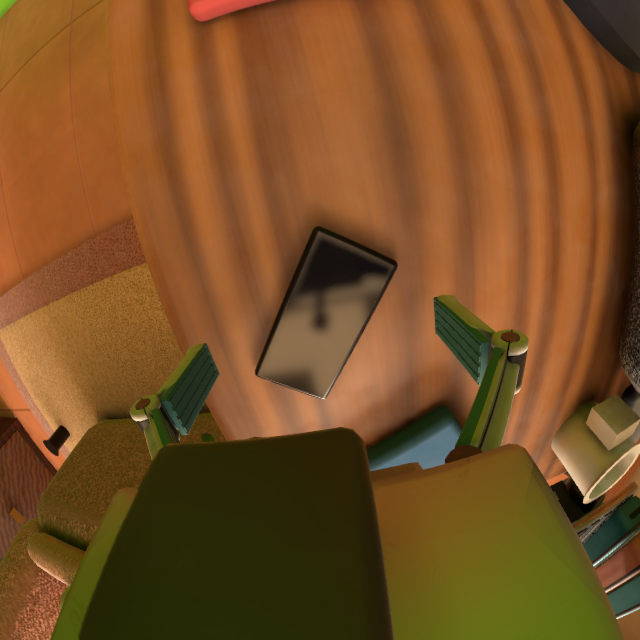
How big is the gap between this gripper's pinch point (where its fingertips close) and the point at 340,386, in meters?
0.070

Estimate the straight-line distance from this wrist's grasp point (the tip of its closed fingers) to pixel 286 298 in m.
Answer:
0.038

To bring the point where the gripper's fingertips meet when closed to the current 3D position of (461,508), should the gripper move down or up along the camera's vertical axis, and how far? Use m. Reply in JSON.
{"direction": "down", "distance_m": 0.019}

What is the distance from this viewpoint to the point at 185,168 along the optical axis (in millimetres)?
160

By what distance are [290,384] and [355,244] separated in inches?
4.43

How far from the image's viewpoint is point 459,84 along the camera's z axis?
13.6 centimetres

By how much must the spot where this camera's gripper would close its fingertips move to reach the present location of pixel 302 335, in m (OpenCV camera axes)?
(-0.012, -0.001, 0.028)

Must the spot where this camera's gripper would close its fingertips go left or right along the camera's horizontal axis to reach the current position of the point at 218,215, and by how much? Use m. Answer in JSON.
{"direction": "left", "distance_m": 0.066}

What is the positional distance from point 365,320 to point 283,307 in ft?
0.182

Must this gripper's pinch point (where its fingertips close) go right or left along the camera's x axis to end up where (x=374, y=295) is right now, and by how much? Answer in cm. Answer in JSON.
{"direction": "right", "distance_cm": 3.5}

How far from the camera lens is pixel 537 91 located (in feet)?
0.424

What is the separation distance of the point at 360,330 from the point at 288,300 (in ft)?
0.174

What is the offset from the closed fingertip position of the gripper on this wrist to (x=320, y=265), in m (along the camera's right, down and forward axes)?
(0.000, -0.046, 0.008)

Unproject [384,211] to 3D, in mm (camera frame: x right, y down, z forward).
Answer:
(41, -69, 174)

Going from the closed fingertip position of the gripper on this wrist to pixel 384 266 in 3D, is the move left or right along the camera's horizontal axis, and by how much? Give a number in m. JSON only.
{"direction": "right", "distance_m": 0.041}

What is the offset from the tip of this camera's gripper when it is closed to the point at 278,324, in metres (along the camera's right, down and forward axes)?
(-0.028, -0.009, 0.024)

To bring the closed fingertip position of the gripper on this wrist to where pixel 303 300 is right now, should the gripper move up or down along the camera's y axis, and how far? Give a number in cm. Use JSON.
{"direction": "up", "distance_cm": 2.4}

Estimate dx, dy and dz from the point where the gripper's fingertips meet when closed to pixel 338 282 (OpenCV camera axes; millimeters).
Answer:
(12, -35, 13)

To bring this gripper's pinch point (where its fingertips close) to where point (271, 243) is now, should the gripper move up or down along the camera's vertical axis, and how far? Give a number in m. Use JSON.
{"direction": "up", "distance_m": 0.061}

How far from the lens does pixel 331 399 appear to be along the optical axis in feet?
0.763
